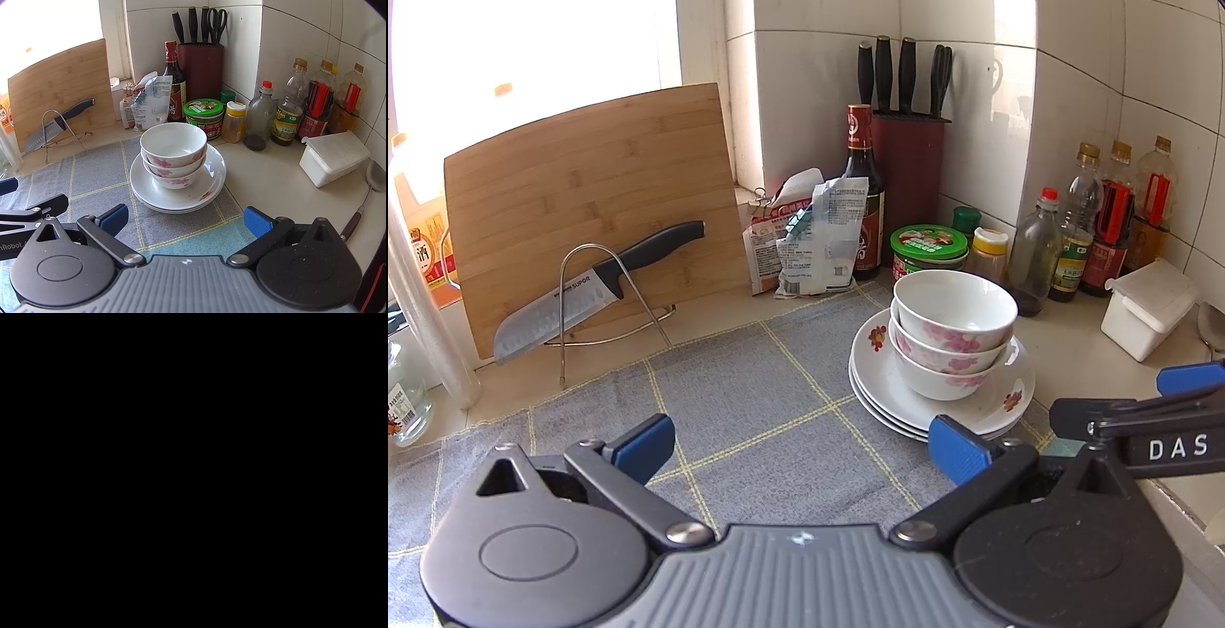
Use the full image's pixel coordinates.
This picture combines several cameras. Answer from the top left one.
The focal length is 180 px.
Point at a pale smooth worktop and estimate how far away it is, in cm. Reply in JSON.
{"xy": [265, 183], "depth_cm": 36.0}
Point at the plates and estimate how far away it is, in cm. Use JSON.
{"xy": [212, 173], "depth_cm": 34.1}
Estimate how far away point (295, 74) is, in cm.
33.0
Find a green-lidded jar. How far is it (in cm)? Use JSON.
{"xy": [204, 118], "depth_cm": 42.0}
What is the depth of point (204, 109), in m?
0.43
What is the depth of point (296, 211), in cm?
30.2
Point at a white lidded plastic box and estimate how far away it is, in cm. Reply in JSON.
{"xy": [334, 159], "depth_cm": 29.7}
